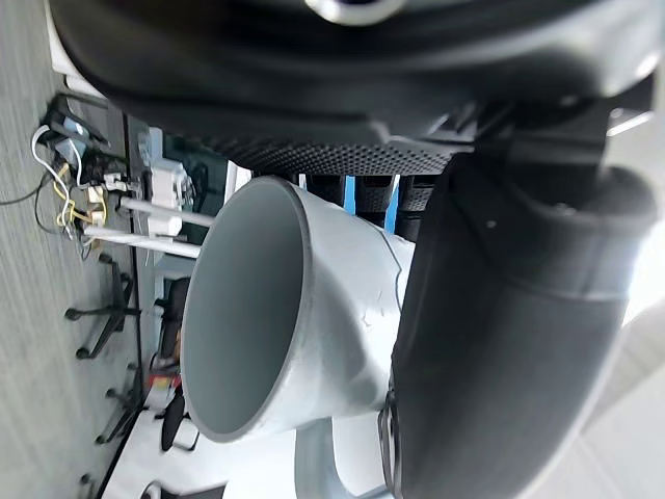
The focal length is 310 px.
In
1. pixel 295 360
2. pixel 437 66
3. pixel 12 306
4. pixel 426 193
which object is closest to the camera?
pixel 437 66

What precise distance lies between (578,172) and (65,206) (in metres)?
1.80

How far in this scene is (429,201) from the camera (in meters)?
0.06

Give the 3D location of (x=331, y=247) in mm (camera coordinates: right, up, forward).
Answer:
(-4, 4, 78)

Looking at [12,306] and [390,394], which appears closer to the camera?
[390,394]

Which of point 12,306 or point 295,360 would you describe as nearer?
point 295,360

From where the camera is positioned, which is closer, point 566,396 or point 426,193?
point 566,396

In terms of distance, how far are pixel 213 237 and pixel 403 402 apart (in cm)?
8.7

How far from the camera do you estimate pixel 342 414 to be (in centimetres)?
8.4

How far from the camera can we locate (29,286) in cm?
122.5

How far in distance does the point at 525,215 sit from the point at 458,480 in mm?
47

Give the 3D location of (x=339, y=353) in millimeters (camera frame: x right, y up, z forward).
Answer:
(-2, -22, 77)

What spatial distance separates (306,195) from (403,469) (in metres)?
0.07

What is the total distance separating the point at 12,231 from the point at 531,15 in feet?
5.29

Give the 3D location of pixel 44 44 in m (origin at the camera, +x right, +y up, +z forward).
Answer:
(-1.054, 0.764, 1.029)

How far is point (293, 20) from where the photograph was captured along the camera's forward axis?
3.7 centimetres

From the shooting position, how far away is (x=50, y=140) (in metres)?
1.13

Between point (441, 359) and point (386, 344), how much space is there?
0.03 m

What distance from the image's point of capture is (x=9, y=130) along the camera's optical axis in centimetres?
97.7

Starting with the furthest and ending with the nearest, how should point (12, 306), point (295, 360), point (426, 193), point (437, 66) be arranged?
point (12, 306), point (426, 193), point (295, 360), point (437, 66)

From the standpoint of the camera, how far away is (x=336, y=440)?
0.08 metres

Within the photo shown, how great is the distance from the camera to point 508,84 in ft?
0.14

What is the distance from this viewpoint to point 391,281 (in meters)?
0.09
